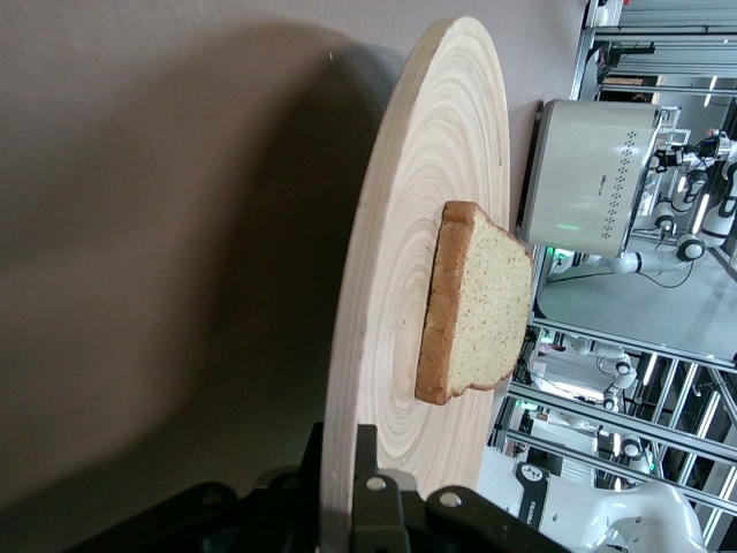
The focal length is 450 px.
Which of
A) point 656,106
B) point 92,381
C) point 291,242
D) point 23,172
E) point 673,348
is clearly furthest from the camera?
point 673,348

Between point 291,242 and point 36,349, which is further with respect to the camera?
point 291,242

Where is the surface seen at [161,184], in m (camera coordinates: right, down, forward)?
(-0.056, -0.026, 0.119)

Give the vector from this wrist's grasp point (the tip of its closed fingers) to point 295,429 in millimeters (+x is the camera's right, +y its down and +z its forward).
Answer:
(-26, 8, 48)

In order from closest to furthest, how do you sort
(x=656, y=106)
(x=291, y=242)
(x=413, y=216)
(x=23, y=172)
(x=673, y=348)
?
(x=23, y=172)
(x=291, y=242)
(x=413, y=216)
(x=656, y=106)
(x=673, y=348)

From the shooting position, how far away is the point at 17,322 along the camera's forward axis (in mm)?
94

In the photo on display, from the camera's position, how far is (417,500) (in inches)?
4.61

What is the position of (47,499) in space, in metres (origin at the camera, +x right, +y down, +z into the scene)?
(-0.079, 0.053, 0.108)

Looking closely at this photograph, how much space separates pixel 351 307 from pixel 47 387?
0.073 m

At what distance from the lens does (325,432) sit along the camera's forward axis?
105mm

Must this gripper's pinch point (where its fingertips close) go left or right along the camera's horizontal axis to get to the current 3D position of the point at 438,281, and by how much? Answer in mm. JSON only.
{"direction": "right", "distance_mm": 47}

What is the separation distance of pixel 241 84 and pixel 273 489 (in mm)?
118

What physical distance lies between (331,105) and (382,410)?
140 mm

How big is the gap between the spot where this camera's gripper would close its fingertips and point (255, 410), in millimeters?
41

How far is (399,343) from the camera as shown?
22.3cm

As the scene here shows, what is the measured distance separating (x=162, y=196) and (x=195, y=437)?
83mm

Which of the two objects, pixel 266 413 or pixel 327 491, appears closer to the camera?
pixel 327 491

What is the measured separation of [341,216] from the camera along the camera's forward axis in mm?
211

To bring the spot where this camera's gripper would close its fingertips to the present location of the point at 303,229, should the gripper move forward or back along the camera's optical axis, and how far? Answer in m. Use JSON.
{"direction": "forward", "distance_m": 0.020}

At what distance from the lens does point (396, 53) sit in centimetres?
22.9

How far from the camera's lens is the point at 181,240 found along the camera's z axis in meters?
0.129

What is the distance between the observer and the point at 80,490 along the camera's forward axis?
0.378 ft

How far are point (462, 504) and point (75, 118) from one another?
0.124 meters

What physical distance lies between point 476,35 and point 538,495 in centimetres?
76.8

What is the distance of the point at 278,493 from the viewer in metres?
0.114

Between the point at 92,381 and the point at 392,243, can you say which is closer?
the point at 92,381

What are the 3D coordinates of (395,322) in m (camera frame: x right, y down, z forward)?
(0.011, 0.019, 0.214)
